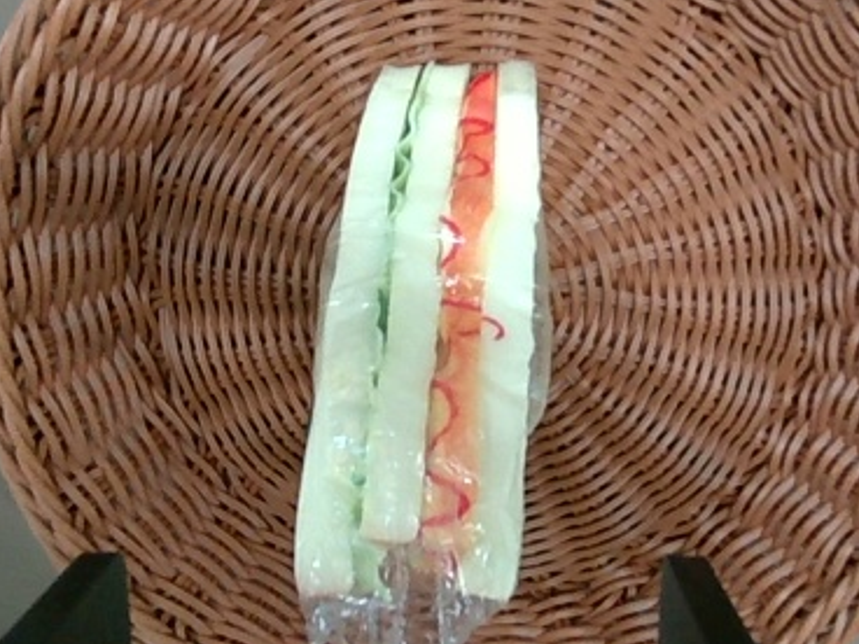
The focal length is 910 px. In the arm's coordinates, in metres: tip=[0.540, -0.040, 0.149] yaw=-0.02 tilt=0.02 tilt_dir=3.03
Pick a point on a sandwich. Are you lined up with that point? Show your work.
Sandwich: pixel (425, 339)
Spot straight below the gripper: (412, 512)
Offset right in the picture ≈ 0.001 m
Offset up in the picture ≈ 0.031 m
Picture right, in the arm's axes = (cos(yaw), sin(yaw)) = (cos(-0.02), sin(-0.02)) = (1.000, -0.020)
Picture up, in the arm's axes = (-sin(yaw), cos(yaw)) = (0.020, 1.000)
Move = offset right × picture right + offset up × picture up = 0.001 × (1.000, -0.020) + 0.031 × (0.020, 1.000) = (0.002, 0.031) m
Goal = tip + move = (0.540, -0.040) + (0.002, 0.031) = (0.542, -0.009) m
Length of the move = √(0.002² + 0.031²) = 0.031 m
Lined up (within 0.02 m)? 0.031 ≥ 0.02, so no
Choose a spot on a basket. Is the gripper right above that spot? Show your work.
Basket: pixel (813, 290)
Spot straight below the gripper: (412, 512)
Offset right in the picture ≈ 0.120 m
Offset up in the picture ≈ 0.027 m
Picture right, in the arm's axes = (cos(yaw), sin(yaw)) = (cos(-0.02), sin(-0.02)) = (1.000, -0.020)
Picture up, in the arm's axes = (-sin(yaw), cos(yaw)) = (0.020, 1.000)
Move = offset right × picture right + offset up × picture up = 0.120 × (1.000, -0.020) + 0.027 × (0.020, 1.000) = (0.121, 0.025) m
Goal = tip + move = (0.540, -0.040) + (0.121, 0.025) = (0.661, -0.015) m
Length of the move = √(0.121² + 0.025²) = 0.124 m
Lined up (within 0.02 m)? 0.124 ≥ 0.02, so no
